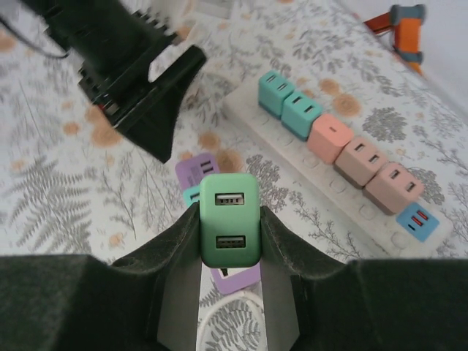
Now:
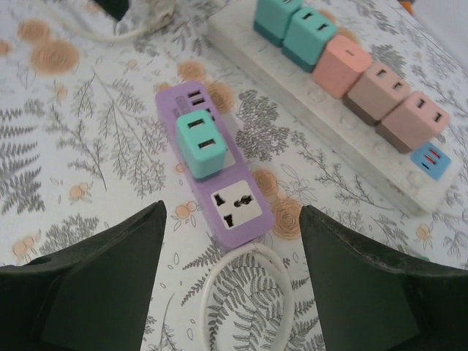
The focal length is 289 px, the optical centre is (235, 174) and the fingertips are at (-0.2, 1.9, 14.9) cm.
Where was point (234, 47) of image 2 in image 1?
[242, 122]
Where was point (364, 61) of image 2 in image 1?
[345, 136]
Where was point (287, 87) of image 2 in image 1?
[284, 155]
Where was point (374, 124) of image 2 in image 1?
[361, 188]
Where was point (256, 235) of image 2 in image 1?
[246, 284]
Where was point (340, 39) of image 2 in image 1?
[325, 117]
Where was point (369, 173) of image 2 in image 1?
[358, 232]
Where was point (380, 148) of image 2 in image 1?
[366, 209]
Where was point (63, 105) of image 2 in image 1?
[111, 171]
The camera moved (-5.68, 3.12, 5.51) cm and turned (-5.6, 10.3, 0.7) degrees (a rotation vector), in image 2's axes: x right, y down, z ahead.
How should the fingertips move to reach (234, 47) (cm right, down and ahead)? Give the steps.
In image 1: (242, 122)
Lens distortion: small
Corrected for the turn = (242, 122) rotated by (5.6, -10.3, -0.7) degrees = (188, 92)
Shift in x = 188 - 234 = -46 px
Pixels from centre = 188 - 235 = -47 px
Depth = (focal length × move right - pixels from centre × move ahead) / shift = (289 × (-5.68) - (-47) × 5.51) / (-46) = (-1641.52 - (-258.97)) / (-46) = -1382.55 / (-46) = 30.1 cm
Right of the camera = (x - centre x) × depth / focal length = (234 - 235) × 30.1 / 289 = -0.1 cm
Down from the camera = (y - centre y) × depth / focal length = (47 - 174) × 30.1 / 289 = -13.2 cm
Offset = (right, down, depth) - fingertips = (-0.1, -13.2, 30.1) - (-0.2, 1.9, 14.9) = (0.1, -15.1, 15.2) cm
Between the fingers? no
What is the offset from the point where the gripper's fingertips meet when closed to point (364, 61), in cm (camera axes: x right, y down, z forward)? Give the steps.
In image 1: (345, 136)
Lens distortion: small
Corrected for the turn = (345, 136) rotated by (5.6, -10.3, -0.7) degrees = (289, 108)
Shift in x = 289 - 364 = -75 px
Pixels from centre = 289 - 235 = 54 px
Depth = (focal length × move right - pixels from centre × move ahead) / shift = (289 × (-5.68) - 54 × 5.51) / (-75) = (-1641.52 - 297.54) / (-75) = -1939.06 / (-75) = 25.9 cm
Right of the camera ≈ 11.7 cm
Down from the camera ≈ -10.3 cm
Offset = (right, down, depth) - fingertips = (11.7, -10.3, 25.9) - (-0.2, 1.9, 14.9) = (11.9, -12.2, 11.0) cm
Between the fingers? no
